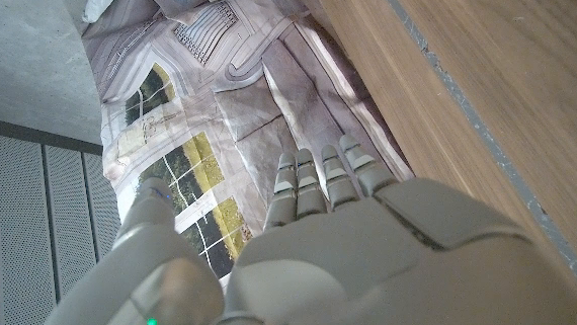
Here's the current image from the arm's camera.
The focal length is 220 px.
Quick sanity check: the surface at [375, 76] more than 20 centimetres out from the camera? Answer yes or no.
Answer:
yes
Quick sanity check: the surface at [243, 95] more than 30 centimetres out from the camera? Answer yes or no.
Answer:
yes
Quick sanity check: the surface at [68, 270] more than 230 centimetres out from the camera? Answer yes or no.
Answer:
no
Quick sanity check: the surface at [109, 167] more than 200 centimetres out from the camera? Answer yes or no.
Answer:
no
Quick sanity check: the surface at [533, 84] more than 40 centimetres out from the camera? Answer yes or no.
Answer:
no
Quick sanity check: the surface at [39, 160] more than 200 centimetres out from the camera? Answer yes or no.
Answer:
no
